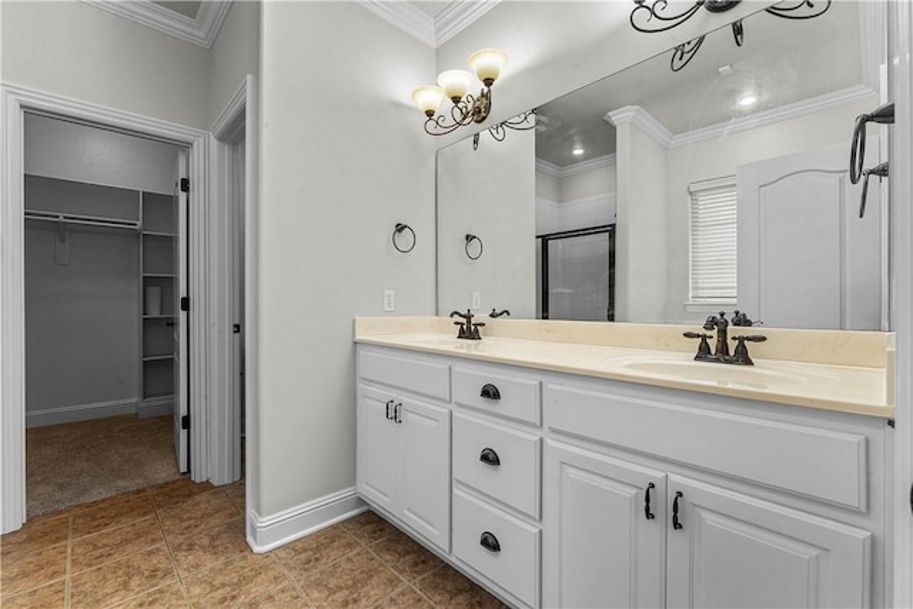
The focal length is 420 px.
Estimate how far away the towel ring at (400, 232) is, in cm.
228.4
